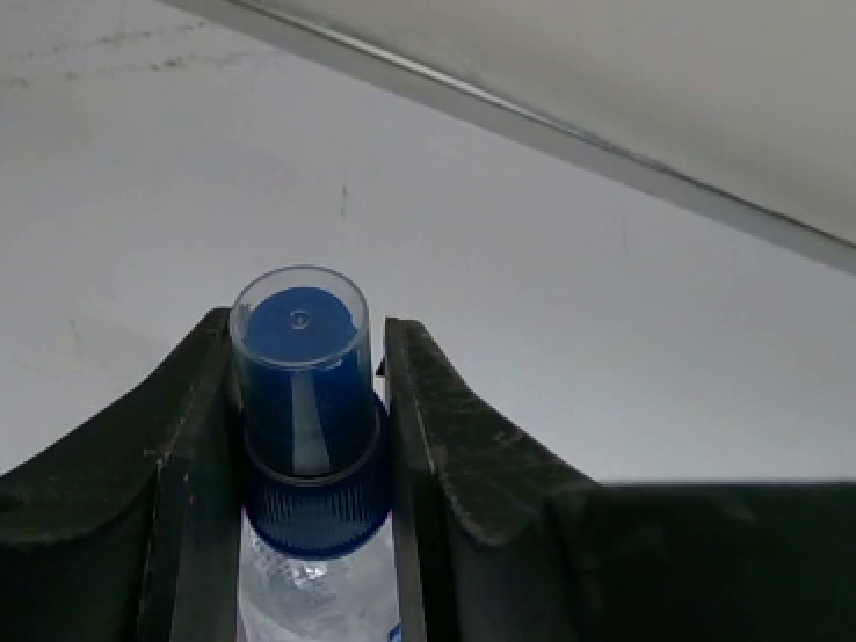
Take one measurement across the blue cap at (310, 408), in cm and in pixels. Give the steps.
Physical size ≈ 4.0 cm
Endpoints: (298, 266), (324, 557)
Size in the image = √((324 − 298)² + (557 − 266)²) = 292 px
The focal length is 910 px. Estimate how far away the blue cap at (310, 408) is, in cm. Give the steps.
Distance from the camera = focal length × physical size / size in the image = 910 × 4.0 / 292 = 12.5 cm
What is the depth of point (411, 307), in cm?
39.9
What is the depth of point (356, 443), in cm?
12.0
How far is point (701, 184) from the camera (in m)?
0.507
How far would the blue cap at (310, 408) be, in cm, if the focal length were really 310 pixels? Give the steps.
Distance from the camera = focal length × physical size / size in the image = 310 × 4.0 / 292 = 4.2 cm
